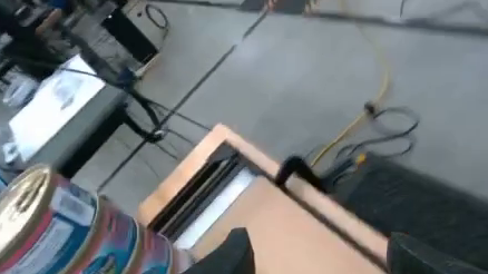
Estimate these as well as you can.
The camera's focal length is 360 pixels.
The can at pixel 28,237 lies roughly 8.5in from the fingertips.
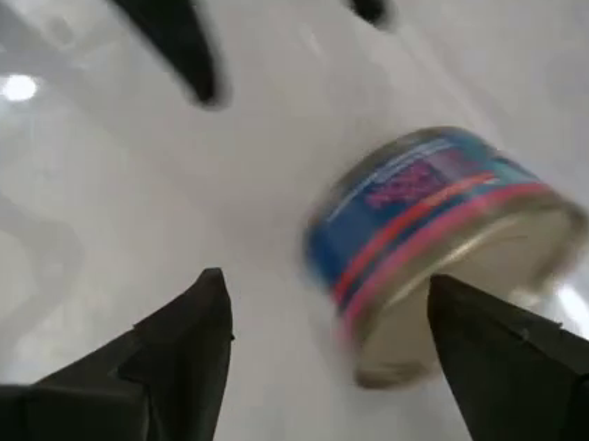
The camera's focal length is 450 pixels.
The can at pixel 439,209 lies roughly 1.4in from the fingertips.
